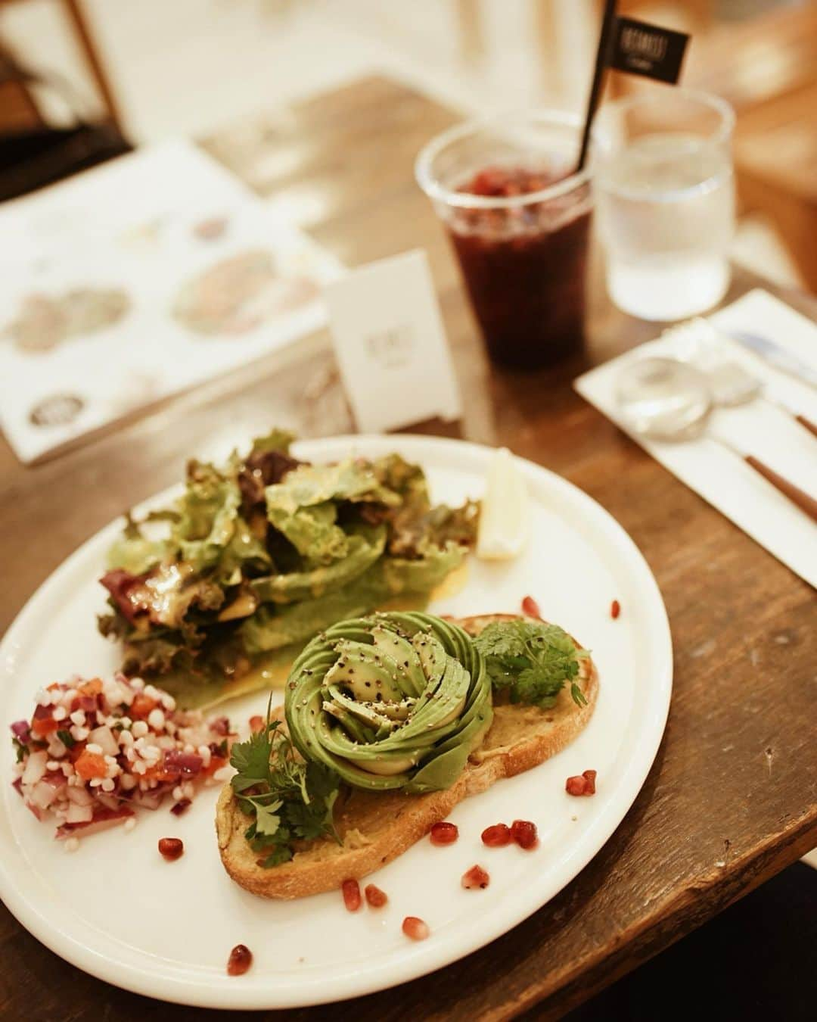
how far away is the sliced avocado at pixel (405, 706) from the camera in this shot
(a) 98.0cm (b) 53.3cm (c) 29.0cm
b
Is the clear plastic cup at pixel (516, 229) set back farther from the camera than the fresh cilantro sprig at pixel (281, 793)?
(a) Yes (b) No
a
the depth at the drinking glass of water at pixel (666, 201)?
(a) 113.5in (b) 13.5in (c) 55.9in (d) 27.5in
d
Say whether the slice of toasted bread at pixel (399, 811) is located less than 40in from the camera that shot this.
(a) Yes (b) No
a
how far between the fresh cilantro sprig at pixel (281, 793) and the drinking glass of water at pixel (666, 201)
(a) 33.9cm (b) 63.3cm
a
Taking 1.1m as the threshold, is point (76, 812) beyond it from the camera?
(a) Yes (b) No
b
